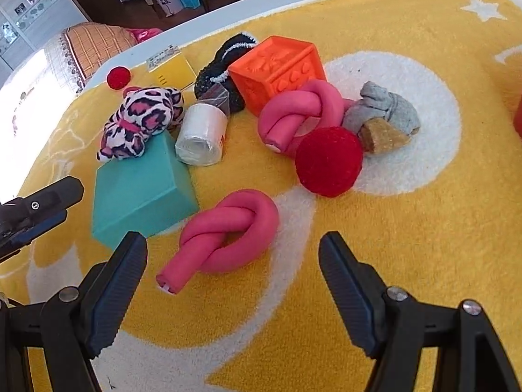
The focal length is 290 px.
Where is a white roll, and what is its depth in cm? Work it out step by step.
Pixel: (201, 140)
Opposite edges: (195, 166), (206, 103)
Size in the image = sqrt((206 - 195)**2 + (166 - 103)**2) = 64 px
True size ~ 5.1 cm
Depth = focal length * true size / size in the image = 290 * 5.1 / 64 = 23.1 cm
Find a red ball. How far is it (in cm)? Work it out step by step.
Pixel: (329, 161)
Opposite edges: (311, 192), (345, 128)
Size in the image = sqrt((345 - 311)**2 + (192 - 128)**2) = 72 px
True size ~ 4.1 cm
Depth = focal length * true size / size in the image = 290 * 4.1 / 72 = 16.5 cm
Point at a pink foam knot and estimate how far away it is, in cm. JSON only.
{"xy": [224, 238], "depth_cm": 17.7}
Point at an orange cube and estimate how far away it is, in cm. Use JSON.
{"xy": [278, 75], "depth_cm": 19.0}
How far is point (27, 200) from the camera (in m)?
0.143
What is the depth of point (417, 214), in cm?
13.7
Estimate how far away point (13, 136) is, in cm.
107.5
